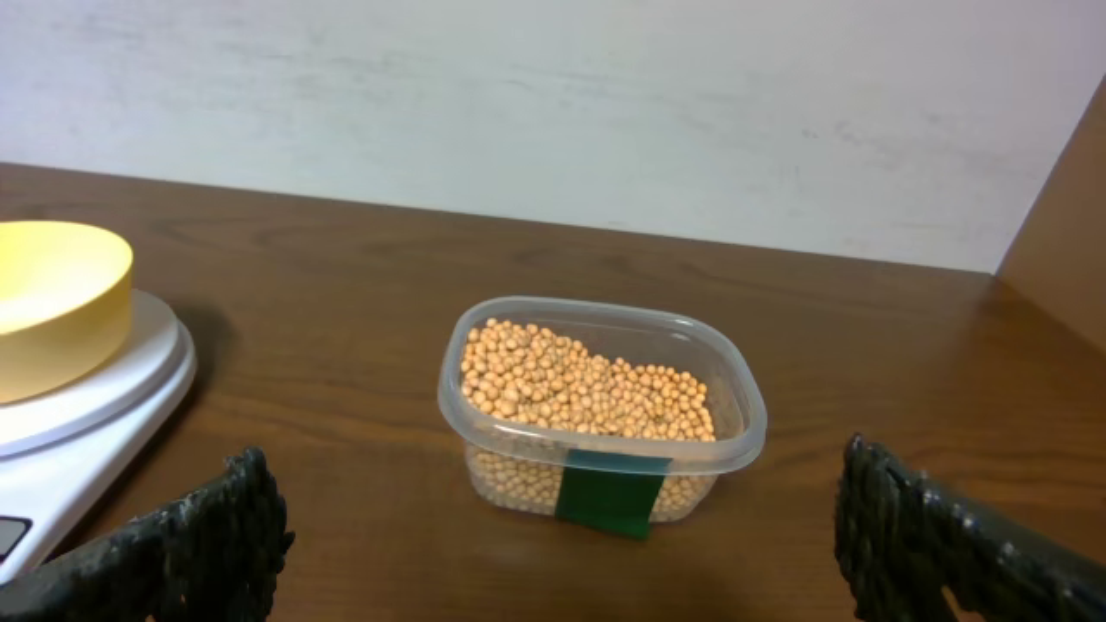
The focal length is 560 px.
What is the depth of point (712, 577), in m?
0.269
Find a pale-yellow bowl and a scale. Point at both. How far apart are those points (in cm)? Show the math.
Pale-yellow bowl: pixel (66, 260), depth ≈ 31.4 cm
Scale: pixel (75, 431), depth ≈ 26.7 cm
Gap across the image ≈ 9.7 cm
Depth gap = 31.4 - 26.7 = 4.7 cm
Total distance = sqrt(gap across the image^2 + depth gap^2) = sqrt(9.7^2 + 4.7^2) = 10.8 cm
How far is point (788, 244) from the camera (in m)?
0.649
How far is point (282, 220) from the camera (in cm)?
55.7
